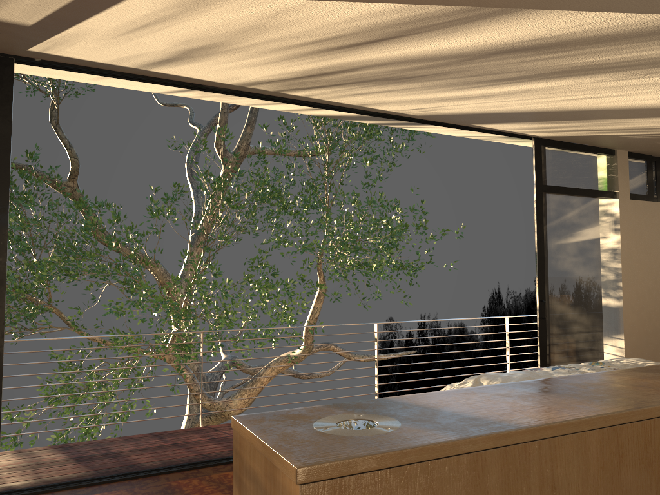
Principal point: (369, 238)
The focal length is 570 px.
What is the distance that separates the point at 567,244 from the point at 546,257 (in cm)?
29

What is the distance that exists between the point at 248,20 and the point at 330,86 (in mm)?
1264

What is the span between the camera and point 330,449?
2.55 ft

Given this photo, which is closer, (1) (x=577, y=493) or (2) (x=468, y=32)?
(1) (x=577, y=493)

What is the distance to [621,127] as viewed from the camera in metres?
4.32

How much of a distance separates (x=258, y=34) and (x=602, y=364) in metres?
3.17

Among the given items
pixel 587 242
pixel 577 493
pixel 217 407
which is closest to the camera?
pixel 577 493

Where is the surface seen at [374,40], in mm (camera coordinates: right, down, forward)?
(19, -850, 2446)

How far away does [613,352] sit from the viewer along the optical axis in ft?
18.1

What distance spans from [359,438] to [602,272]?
17.1 ft

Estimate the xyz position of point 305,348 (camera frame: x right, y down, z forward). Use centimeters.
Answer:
(-125, 214, 1113)

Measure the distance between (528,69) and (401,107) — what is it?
1.49 m

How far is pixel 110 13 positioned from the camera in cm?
232

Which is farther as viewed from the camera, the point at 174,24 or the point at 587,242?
the point at 587,242

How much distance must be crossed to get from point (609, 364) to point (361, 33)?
9.66 ft

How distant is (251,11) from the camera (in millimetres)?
2164

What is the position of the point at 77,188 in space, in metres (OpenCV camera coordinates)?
(-5.50, -0.95, 10.72)

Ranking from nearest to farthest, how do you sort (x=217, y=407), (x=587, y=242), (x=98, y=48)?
(x=98, y=48) < (x=587, y=242) < (x=217, y=407)

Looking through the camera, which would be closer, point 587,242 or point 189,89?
point 189,89

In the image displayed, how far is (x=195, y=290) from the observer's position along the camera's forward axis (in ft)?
27.1

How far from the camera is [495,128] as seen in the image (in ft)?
15.9

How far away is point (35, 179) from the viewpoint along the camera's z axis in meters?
8.27

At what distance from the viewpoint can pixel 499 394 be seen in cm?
114
